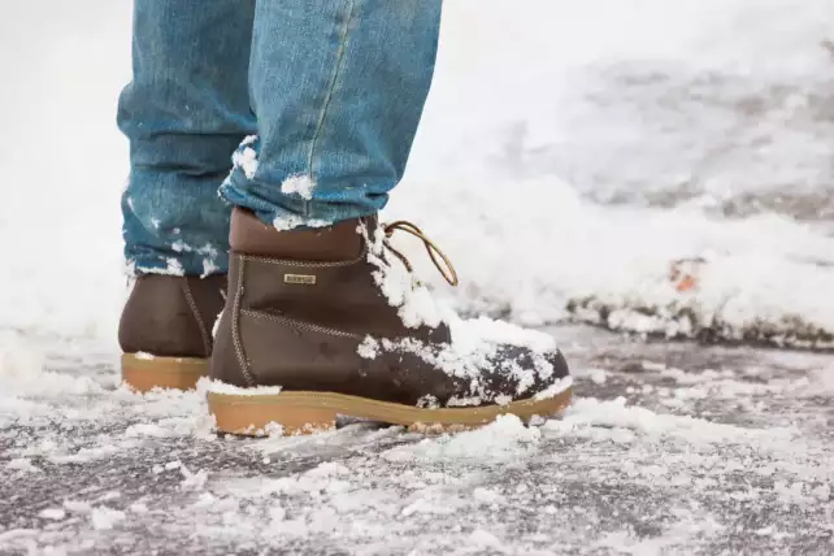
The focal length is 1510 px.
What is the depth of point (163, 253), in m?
1.441
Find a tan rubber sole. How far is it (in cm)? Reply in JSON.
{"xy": [356, 407], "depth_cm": 127.8}
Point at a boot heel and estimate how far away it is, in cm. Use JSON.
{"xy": [269, 415], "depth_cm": 126.0}
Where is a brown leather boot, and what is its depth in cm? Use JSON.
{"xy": [361, 339], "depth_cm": 128.6}
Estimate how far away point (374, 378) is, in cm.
128.4
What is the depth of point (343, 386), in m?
1.273
